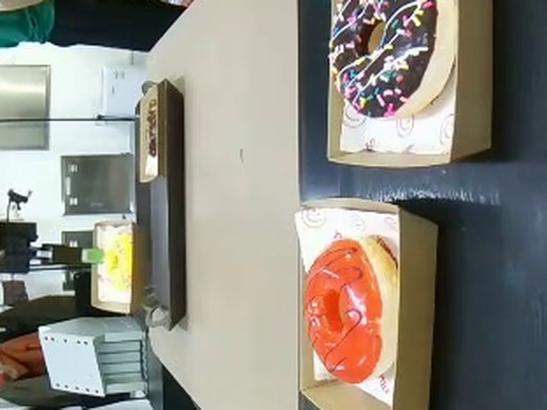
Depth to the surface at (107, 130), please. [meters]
4.336
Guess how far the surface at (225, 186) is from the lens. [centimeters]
75.3
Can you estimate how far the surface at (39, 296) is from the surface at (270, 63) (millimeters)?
3841
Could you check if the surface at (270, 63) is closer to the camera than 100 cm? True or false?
True
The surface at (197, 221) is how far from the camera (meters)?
0.880
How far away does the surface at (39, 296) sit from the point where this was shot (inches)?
159.2
